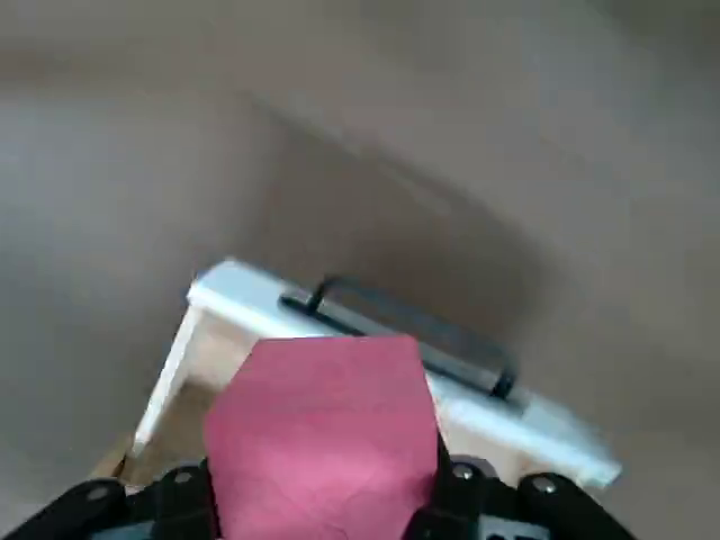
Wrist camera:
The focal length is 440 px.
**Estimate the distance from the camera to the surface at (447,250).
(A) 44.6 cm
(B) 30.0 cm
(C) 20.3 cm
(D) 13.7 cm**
(A) 44.6 cm

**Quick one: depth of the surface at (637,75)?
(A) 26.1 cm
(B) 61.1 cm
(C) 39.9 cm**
(C) 39.9 cm

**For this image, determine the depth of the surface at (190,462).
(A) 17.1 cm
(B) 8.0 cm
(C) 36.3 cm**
(C) 36.3 cm

